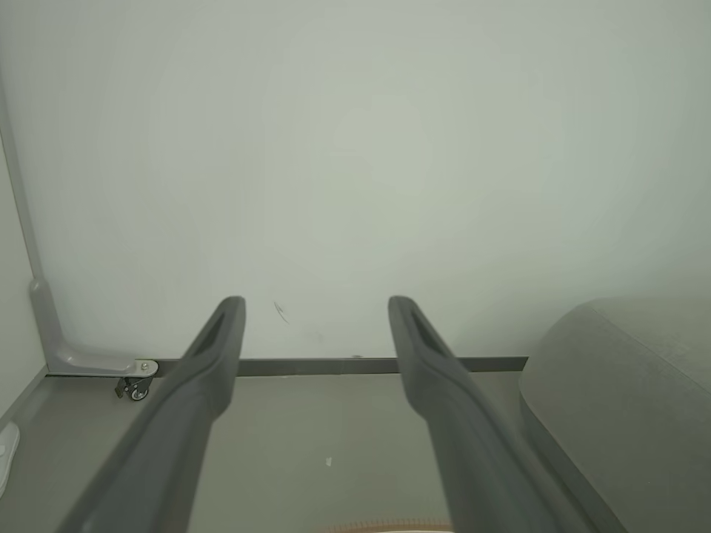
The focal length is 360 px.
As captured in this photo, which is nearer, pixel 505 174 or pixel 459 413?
pixel 459 413

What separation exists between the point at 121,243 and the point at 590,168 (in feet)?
3.028

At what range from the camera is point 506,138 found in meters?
0.688

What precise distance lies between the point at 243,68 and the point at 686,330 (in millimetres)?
775

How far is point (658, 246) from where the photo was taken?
0.887 m

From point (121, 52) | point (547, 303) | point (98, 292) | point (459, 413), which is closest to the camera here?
point (459, 413)

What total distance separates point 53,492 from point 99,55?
68.0 cm

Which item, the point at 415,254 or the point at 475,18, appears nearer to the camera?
the point at 475,18

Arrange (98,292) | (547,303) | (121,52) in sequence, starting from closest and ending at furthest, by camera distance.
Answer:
(121,52) < (98,292) < (547,303)

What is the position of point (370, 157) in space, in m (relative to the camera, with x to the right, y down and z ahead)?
(0.027, -0.196, 0.651)

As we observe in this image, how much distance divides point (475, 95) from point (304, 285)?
47.6cm

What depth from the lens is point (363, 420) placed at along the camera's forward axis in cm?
76.0

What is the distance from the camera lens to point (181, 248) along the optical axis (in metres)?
0.652

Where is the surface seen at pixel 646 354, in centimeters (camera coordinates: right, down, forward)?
(41.8, 12.6, 54.2)

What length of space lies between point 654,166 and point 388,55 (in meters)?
0.616

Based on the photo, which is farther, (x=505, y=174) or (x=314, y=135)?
(x=505, y=174)

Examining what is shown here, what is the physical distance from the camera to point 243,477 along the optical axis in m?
0.599

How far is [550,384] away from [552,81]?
0.542m

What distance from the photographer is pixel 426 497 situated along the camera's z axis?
0.630 meters

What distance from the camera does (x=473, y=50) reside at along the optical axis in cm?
59.9

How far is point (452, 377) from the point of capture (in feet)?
0.281

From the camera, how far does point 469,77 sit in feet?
2.033

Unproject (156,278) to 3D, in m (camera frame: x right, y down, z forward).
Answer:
(-0.384, 0.025, 0.666)
